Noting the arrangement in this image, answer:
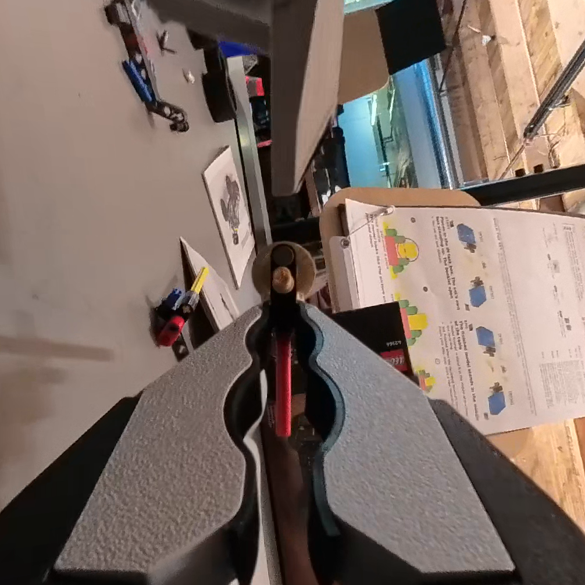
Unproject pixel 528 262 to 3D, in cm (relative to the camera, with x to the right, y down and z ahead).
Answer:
(31.0, -3.4, 63.7)

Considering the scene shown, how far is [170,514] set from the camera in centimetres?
6.7

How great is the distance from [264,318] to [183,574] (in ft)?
0.237

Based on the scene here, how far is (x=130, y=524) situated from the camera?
6.5 cm

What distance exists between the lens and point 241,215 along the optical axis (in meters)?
0.504

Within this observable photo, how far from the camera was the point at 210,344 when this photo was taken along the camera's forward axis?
11.0 cm

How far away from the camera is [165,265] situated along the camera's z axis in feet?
0.858

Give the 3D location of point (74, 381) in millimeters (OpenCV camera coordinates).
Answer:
(-73, 30, 152)

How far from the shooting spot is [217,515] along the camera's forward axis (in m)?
0.067

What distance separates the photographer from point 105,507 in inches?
2.67

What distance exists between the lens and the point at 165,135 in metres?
0.313

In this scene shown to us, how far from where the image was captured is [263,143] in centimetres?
203.3

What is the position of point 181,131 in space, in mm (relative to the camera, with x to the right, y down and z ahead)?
(-82, -112, 353)
